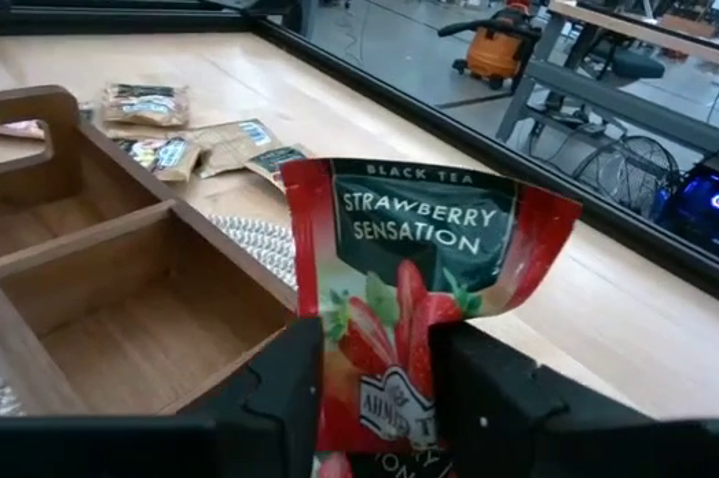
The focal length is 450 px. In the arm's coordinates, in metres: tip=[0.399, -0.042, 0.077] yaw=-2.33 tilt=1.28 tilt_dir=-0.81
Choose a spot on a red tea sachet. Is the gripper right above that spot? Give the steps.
Red tea sachet: pixel (419, 296)
Going straight down, the gripper lands at: (375, 324)
Error right in the picture ≈ 0.003 m
Error up in the picture ≈ -0.011 m (measured parallel to the ground, though from here the point appears above the landing spot)
Picture right, in the arm's axes = (cos(yaw), sin(yaw)) = (cos(-2.33), sin(-2.33)) = (-0.688, -0.725)
Picture up, in the arm's axes = (-sin(yaw), cos(yaw)) = (0.725, -0.688)
Move = error right · picture right + error up · picture up = 0.003 · (-0.688, -0.725) + (-0.011) · (0.725, -0.688) = (-0.010, 0.005) m
Goal = tip + move = (0.399, -0.042) + (-0.010, 0.005) = (0.389, -0.037) m
Distance to move = √((-0.010)² + 0.005²) = 0.011 m
Lined up (within 0.02 m)? 0.011 < 0.02, so yes
